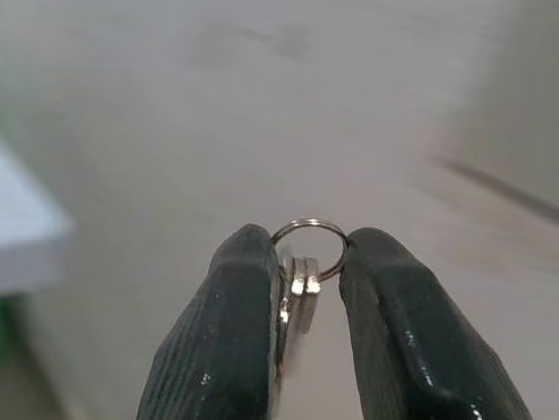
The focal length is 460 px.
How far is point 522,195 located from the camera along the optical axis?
0.24 metres

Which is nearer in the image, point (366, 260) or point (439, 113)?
point (366, 260)

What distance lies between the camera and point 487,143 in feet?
0.82

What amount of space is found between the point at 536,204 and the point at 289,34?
0.21 m

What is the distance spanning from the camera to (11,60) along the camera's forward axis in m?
0.86

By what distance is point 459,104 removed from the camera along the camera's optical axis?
25.9cm

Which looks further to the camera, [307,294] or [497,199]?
[497,199]

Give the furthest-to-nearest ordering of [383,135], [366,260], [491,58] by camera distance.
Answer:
[383,135], [491,58], [366,260]

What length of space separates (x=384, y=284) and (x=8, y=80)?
3.283 feet

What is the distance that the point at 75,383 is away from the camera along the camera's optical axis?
84.2cm

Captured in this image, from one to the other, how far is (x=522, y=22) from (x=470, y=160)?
0.07 m

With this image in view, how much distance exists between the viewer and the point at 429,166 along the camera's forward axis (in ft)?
0.91

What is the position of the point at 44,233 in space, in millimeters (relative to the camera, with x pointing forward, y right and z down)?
(336, -175, 18)

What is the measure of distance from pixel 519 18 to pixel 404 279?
214mm

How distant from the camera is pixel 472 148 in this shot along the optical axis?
0.847ft

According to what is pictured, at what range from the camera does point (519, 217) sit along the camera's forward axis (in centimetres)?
24.6

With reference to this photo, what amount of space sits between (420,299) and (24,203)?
0.36 meters

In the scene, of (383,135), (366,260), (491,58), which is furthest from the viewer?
(383,135)

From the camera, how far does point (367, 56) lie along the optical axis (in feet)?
0.98

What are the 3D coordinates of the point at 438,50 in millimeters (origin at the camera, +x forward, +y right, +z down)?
(263, 91, -91)

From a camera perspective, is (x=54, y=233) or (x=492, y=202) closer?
(x=492, y=202)

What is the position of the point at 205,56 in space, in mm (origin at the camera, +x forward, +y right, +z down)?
(417, -67, -140)

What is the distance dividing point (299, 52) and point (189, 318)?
30.4 centimetres
